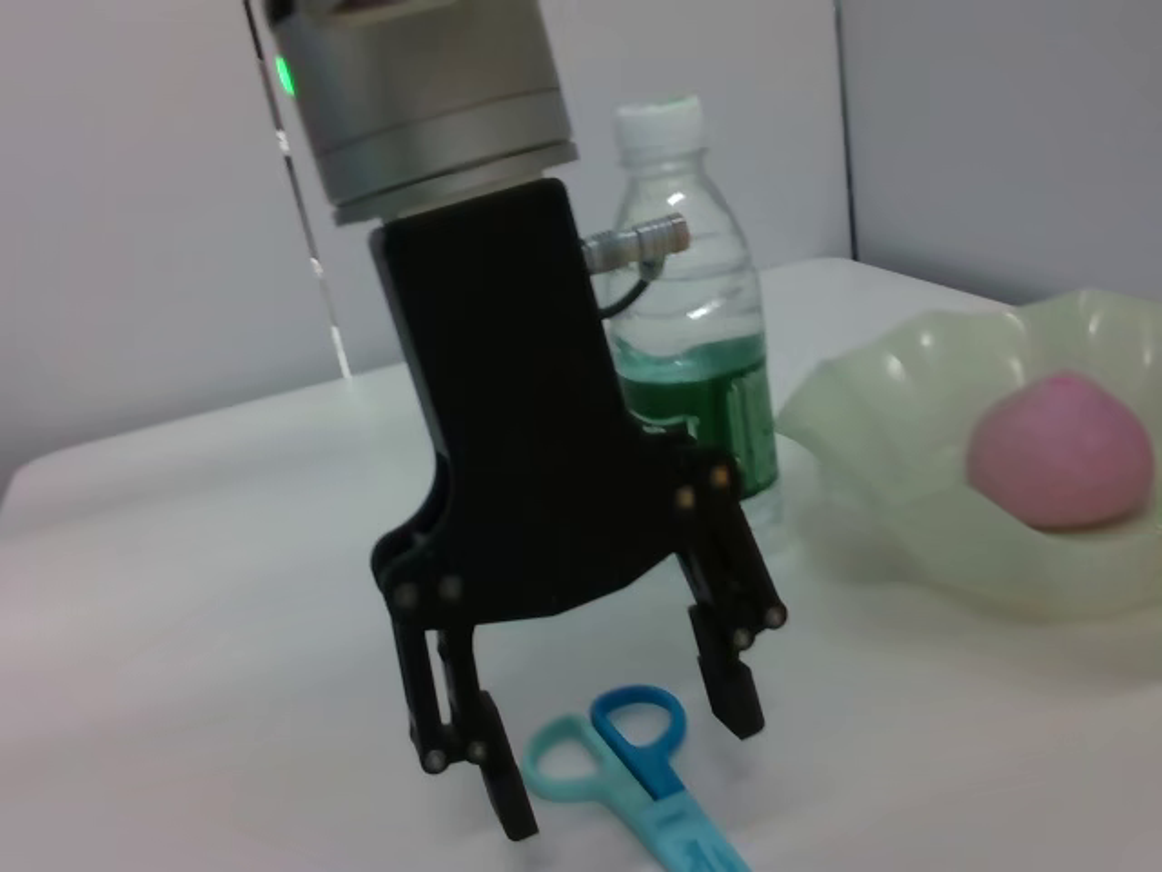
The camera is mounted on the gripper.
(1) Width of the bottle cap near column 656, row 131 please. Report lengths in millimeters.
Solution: 18 millimeters.
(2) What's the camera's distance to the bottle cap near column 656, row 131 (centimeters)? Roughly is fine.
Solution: 38 centimeters.
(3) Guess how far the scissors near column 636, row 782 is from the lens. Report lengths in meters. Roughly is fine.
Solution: 0.32 meters.
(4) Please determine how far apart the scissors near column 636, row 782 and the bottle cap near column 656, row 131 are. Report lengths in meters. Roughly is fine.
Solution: 0.21 meters.
